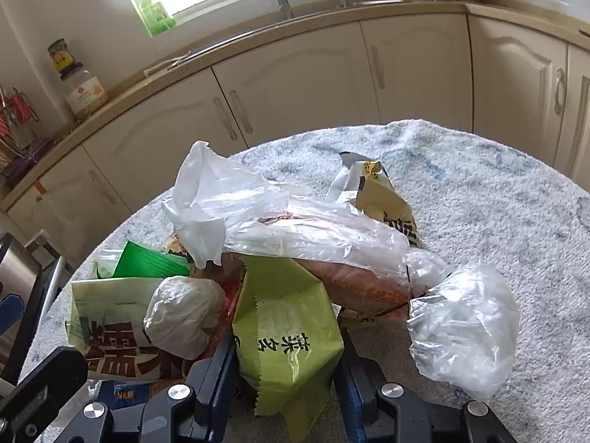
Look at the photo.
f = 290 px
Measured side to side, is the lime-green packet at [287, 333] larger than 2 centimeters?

yes

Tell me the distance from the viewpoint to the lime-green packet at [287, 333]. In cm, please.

9.1 centimeters

